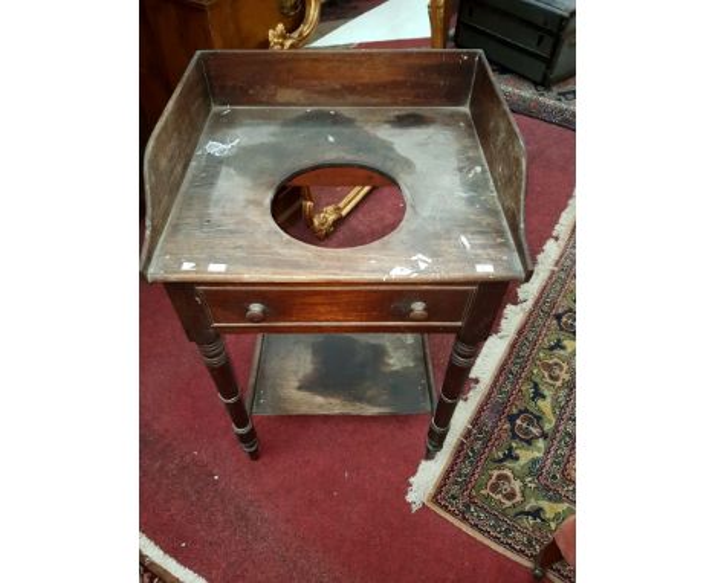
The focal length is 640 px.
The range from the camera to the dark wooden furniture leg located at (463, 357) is 124.0 cm.
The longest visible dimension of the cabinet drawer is 46.2 cm.
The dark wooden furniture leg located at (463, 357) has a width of 4.5 cm.
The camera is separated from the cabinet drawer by 112.8 cm.
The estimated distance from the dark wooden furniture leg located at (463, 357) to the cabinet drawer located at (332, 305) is 29.3 cm.
